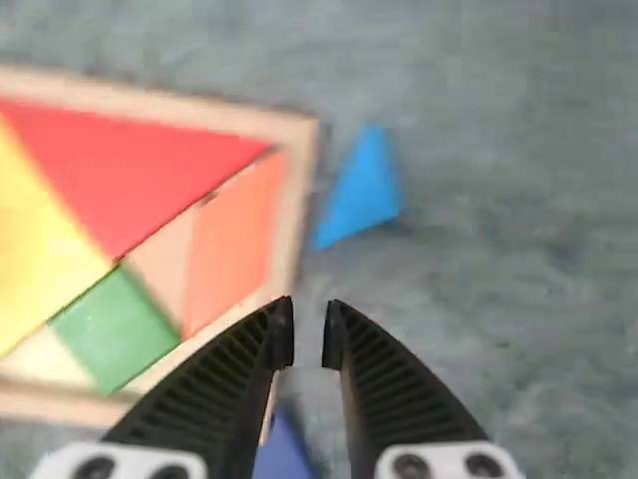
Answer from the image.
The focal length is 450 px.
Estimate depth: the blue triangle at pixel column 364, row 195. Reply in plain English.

The image puts the blue triangle at pixel column 364, row 195 at a depth of 159 millimeters.

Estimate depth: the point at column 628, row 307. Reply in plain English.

The image puts the point at column 628, row 307 at a depth of 172 millimeters.

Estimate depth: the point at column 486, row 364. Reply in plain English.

The image puts the point at column 486, row 364 at a depth of 176 millimeters.

